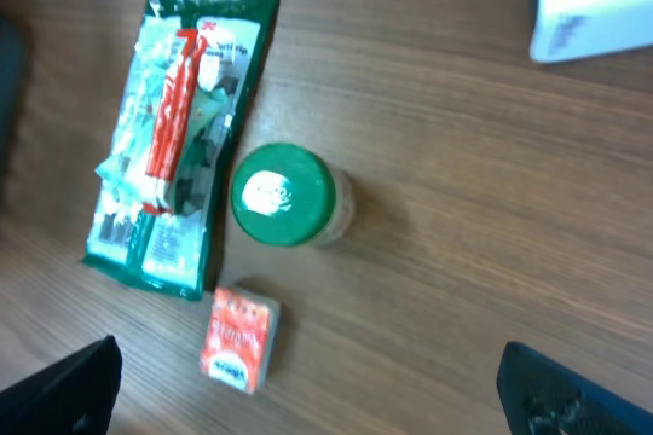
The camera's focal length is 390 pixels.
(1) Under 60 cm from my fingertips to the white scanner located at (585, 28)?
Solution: yes
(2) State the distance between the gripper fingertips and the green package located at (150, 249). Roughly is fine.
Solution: around 30 cm
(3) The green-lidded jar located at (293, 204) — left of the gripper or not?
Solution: yes
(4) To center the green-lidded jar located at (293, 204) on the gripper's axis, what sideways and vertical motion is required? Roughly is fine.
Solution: left 1 cm; down 2 cm
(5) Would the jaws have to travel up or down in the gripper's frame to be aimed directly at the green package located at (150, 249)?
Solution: down
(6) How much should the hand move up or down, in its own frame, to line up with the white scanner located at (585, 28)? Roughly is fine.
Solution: up 8 cm
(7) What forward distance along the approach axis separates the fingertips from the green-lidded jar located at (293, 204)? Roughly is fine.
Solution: around 15 cm
